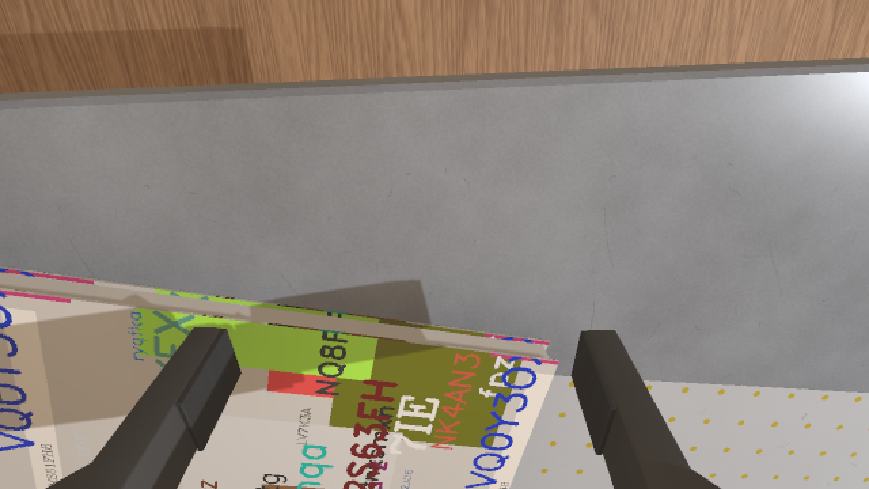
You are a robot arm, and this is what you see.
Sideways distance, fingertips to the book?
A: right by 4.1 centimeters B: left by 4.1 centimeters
B: left by 4.1 centimeters
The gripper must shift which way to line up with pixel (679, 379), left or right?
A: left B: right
B: right
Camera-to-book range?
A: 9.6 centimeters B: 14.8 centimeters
B: 14.8 centimeters
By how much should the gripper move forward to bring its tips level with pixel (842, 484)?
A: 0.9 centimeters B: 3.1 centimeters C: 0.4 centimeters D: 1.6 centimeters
B: 3.1 centimeters
